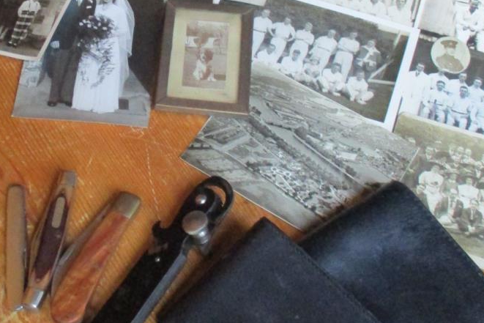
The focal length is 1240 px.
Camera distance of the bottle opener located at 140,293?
64.7 cm
